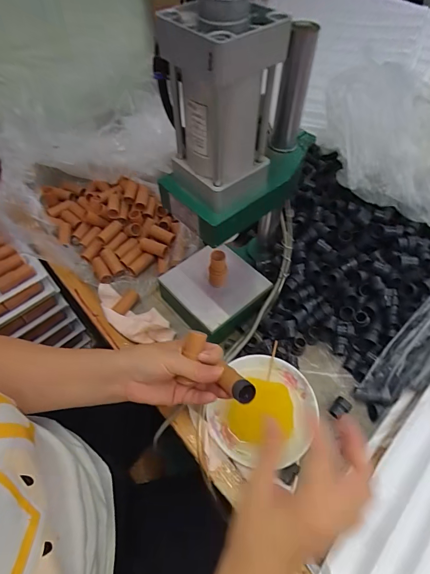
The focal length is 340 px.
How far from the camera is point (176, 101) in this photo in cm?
31.0

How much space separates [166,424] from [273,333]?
0.185 metres

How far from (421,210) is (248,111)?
0.344 metres

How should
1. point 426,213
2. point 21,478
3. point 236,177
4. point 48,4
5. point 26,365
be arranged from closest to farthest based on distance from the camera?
point 21,478
point 236,177
point 26,365
point 426,213
point 48,4

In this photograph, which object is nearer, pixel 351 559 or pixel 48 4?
pixel 351 559

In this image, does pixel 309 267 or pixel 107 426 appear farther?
pixel 107 426

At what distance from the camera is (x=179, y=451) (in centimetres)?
59.7

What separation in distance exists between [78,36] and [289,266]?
54.2cm

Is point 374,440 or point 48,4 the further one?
point 48,4

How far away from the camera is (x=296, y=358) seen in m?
0.481

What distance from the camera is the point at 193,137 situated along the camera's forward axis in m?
0.293

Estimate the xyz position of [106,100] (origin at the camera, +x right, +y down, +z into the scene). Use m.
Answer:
(-0.208, -0.355, 0.648)

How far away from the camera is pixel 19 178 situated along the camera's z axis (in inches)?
22.56

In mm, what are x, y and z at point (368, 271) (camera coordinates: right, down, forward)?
(223, -22, 493)

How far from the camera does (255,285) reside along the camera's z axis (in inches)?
19.23

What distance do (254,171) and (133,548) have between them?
547 mm

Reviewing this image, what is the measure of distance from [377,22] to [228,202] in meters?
0.609

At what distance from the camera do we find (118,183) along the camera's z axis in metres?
0.627

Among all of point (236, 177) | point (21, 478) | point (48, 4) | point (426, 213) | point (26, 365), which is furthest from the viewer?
point (48, 4)

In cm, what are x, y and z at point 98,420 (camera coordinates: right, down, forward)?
(-21.8, 24.9, 63.2)

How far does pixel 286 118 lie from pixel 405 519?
1.443 ft

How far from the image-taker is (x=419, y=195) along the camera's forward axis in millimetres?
479

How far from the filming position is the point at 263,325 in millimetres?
492
